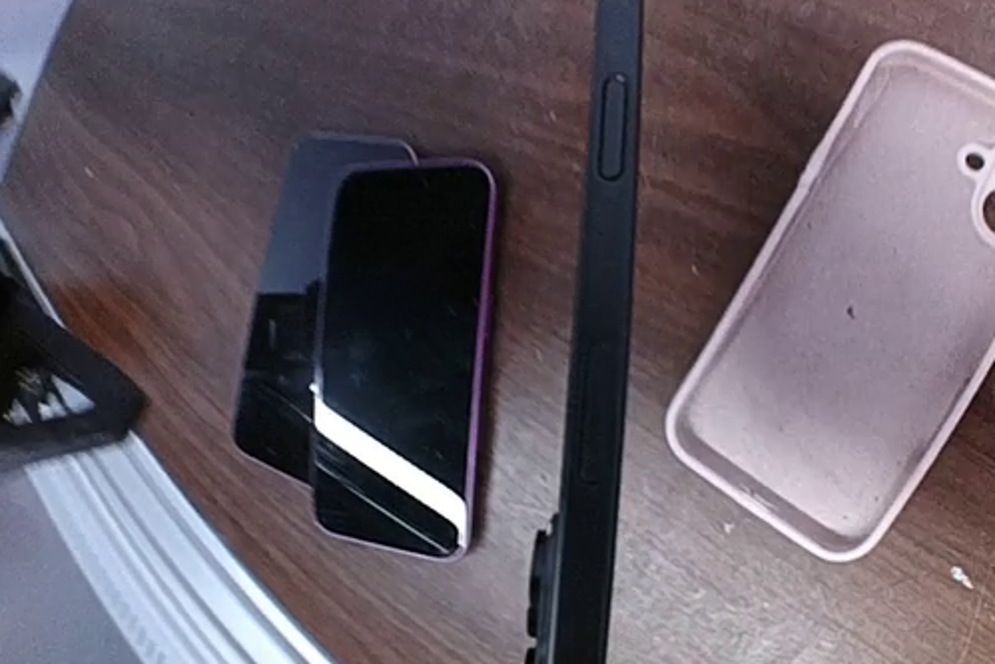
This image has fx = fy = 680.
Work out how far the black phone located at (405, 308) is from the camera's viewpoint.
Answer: 9.7 inches
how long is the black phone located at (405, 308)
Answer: 5.7 inches
